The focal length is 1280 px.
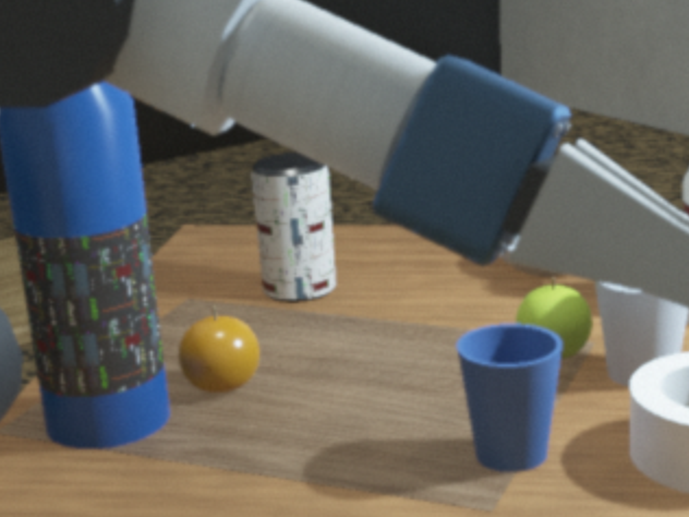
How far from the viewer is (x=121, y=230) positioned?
0.861m

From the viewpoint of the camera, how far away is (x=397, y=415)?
3.007ft

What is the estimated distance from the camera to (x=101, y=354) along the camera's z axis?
878 mm

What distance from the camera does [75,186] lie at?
83.8 cm

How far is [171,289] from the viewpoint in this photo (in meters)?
1.193

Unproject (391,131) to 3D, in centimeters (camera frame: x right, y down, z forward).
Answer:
(1.5, -4.0, 40.4)

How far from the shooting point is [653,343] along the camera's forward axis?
35.94 inches

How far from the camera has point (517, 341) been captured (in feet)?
2.797

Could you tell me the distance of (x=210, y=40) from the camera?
407mm

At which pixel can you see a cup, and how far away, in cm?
(511,393), 80.0 cm

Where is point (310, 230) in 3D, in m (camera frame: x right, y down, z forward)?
(-0.029, -0.025, 1.116)

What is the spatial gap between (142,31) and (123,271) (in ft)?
1.546

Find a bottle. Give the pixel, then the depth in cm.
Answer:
(86, 267), 85.6 cm
